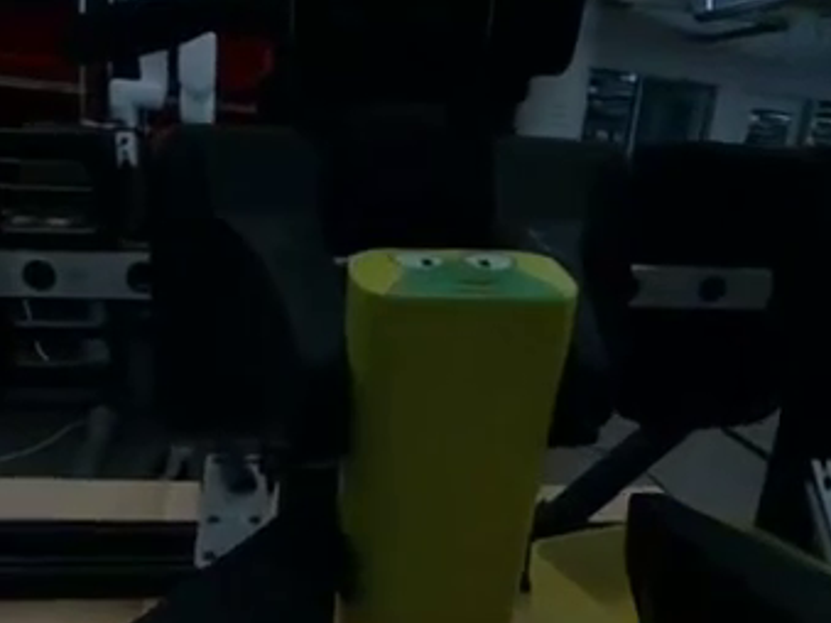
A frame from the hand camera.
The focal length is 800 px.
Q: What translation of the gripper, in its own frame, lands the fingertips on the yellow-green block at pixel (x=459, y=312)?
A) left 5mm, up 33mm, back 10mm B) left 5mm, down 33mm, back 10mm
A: A
